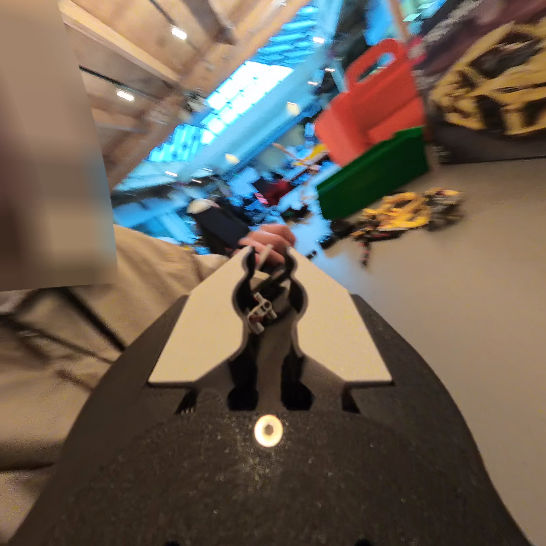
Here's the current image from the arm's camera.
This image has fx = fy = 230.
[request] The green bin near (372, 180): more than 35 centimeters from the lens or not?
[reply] Yep
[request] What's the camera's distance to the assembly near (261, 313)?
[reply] 17.2 centimeters
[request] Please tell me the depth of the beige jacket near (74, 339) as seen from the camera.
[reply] 30.4 centimeters
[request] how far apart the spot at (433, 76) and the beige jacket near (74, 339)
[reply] 74.8 centimeters
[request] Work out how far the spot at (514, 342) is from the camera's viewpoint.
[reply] 17.8 centimeters
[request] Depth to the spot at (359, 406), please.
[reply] 5.8 centimeters
